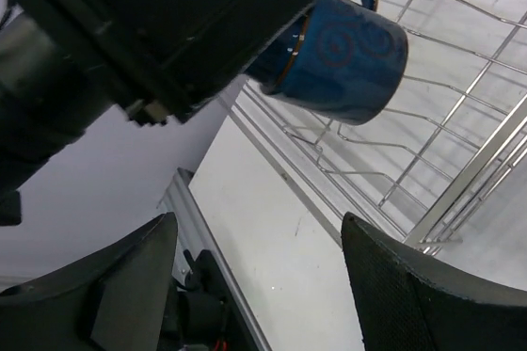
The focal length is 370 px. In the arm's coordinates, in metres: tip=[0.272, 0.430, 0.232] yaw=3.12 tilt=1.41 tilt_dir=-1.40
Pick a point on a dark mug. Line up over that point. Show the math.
Dark mug: at (335, 65)
Spot straight below the gripper: (478, 275)
Gap right in the picture ≈ 0.027 m, after correcting for the viewing angle (in raw pixels, the point is left of the landing spot)
Gap up in the picture ≈ 0.074 m
Picture right, in the arm's axes = (cos(yaw), sin(yaw)) = (cos(3.12), sin(3.12)) = (-1.000, 0.022)
Picture up, in the arm's axes = (-sin(yaw), cos(yaw)) = (-0.022, -1.000)
Move = gap right × picture right + gap up × picture up = 0.027 × (-1.000, 0.022) + 0.074 × (-0.022, -1.000) = (-0.029, -0.073) m
Goal = tip + move = (0.272, 0.430) + (-0.029, -0.073) = (0.243, 0.357) m
Distance to move = √((-0.029)² + (-0.073)²) = 0.079 m
Already lined up (within 0.02 m)? 0.079 ≥ 0.02, so no
